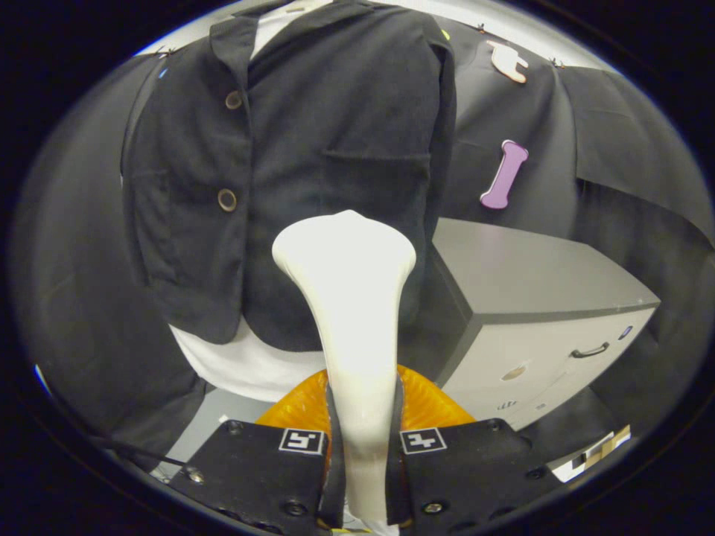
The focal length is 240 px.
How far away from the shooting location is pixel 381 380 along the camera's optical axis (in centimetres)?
10.8

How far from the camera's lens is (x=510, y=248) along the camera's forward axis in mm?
327

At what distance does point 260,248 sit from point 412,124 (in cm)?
20.9

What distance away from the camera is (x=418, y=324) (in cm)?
29.6

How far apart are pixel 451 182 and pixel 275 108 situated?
641mm

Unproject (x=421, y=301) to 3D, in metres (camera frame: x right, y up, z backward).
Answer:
(0.080, -0.049, -0.290)

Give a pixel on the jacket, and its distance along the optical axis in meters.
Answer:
(302,164), 0.198 meters

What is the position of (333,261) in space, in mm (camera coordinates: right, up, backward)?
(-14, 4, -134)

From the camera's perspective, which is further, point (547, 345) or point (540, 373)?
point (540, 373)

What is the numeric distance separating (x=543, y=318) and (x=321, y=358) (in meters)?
0.266

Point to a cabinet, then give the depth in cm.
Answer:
[541, 298], 20.1 cm

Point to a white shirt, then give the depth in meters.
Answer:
(243, 365), 0.286 meters

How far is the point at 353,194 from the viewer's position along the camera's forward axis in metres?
0.212

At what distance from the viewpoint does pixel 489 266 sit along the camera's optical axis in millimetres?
263

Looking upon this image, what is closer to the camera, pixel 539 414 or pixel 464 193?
pixel 539 414

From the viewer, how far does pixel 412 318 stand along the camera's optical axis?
0.949 ft

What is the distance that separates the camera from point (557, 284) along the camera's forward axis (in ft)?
0.743

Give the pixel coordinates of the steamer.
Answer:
(347,298)

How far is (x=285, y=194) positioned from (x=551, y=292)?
31.5 cm

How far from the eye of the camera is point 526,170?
651mm

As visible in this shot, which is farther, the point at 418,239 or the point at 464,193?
the point at 464,193
